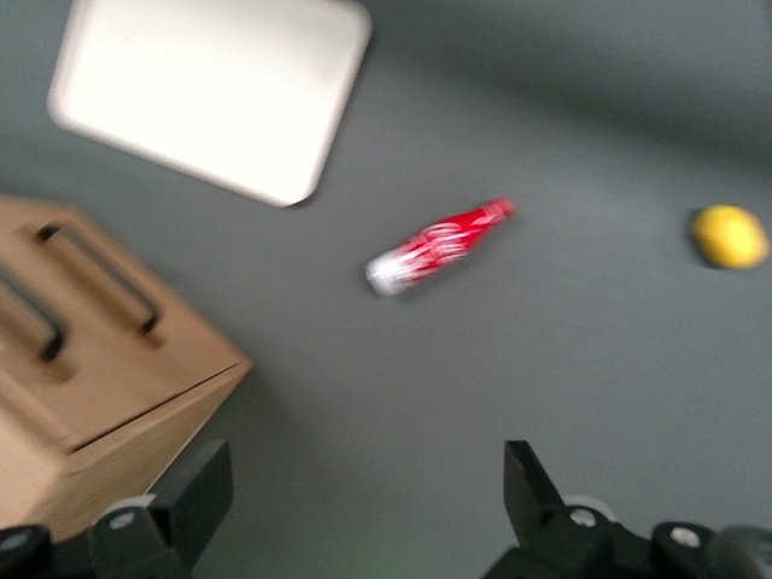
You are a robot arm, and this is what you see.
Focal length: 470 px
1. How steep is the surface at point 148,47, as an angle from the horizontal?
roughly 0°
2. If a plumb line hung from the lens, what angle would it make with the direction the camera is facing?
roughly 7°
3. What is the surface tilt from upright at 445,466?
roughly 90°
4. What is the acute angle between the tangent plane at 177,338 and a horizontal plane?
roughly 89°
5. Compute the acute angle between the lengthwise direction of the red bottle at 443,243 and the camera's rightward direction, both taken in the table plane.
roughly 31°
